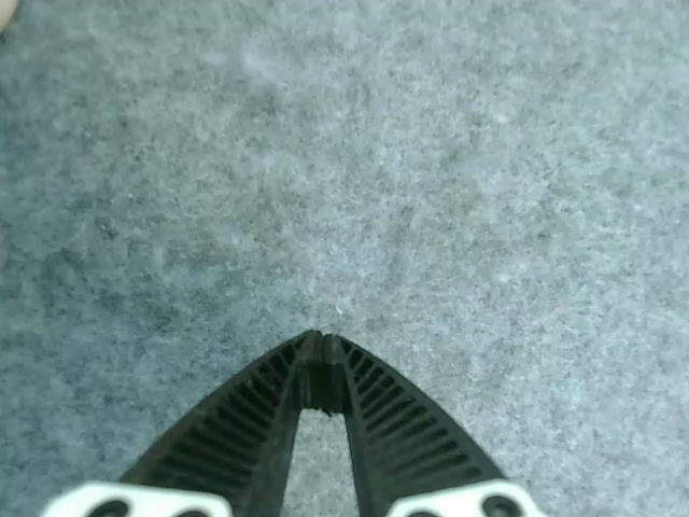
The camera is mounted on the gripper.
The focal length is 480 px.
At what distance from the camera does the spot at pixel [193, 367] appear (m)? 0.131 m.
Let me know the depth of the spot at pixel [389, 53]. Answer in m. 0.145 m.
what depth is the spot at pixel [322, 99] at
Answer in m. 0.141 m.
